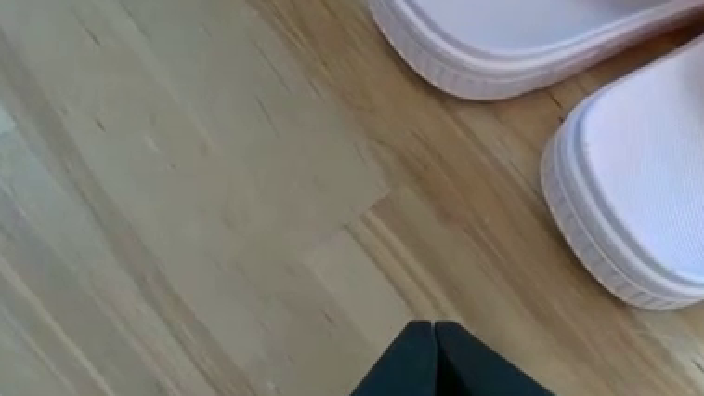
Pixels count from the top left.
The range from the camera to point <12, 302> is 17.7 centimetres.
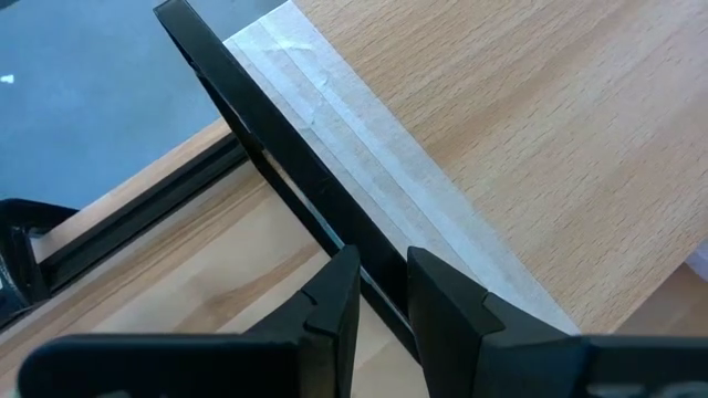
The range from the camera to point <391, 280> is 10.7 centimetres.
